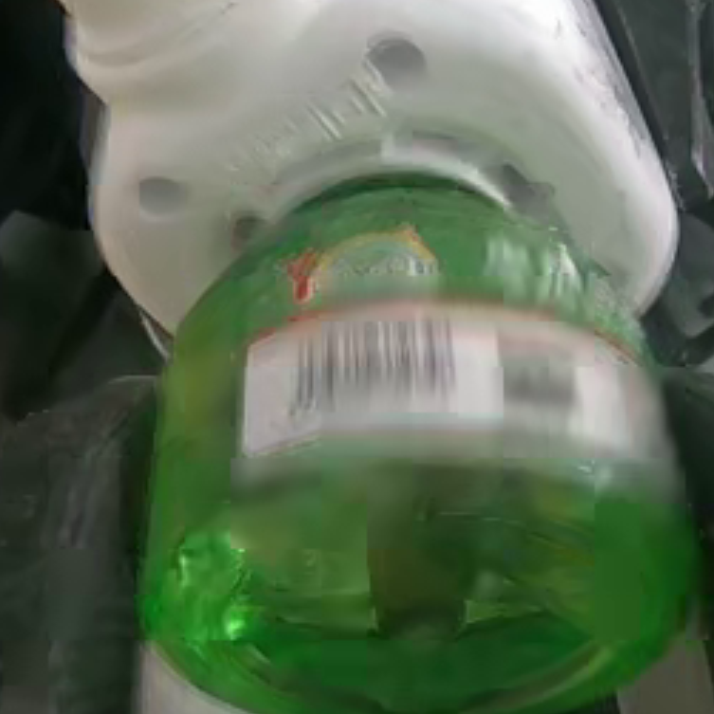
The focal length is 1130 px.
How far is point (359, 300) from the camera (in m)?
0.083
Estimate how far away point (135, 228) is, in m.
0.115
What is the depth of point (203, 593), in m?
0.084
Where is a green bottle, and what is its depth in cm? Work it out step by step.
Location: (419, 527)
Edge pixels: (159, 444), (673, 473)
Apparent size = sqrt((673 - 159)^2 + (473 - 444)^2) = 515 px
Physical size ≈ 3.9 cm
Distance from the camera = focal length * physical size / apparent size = 1130 * 3.9 / 515 = 8.6 cm
